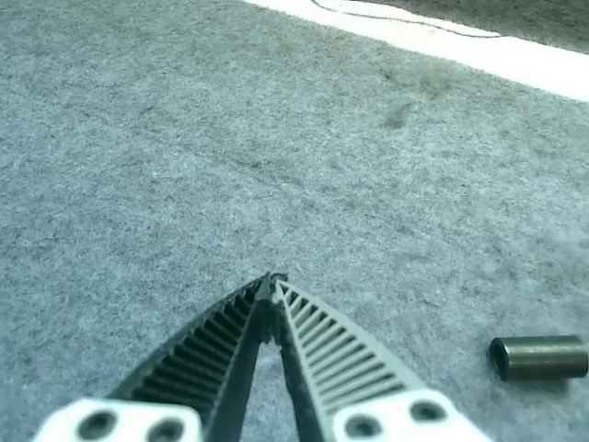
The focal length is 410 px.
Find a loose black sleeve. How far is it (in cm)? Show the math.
Location: (538, 357)
Opposite edges: (538, 336), (539, 380)
Apparent size = sqrt((539 - 538)^2 + (380 - 336)^2) = 44 px
Actual size ≈ 1.8 cm
Depth = focal length * actual size / apparent size = 410 * 1.8 / 44 = 16.8 cm
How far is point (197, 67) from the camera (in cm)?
29.8
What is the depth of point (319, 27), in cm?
32.2
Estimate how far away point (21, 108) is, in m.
0.279
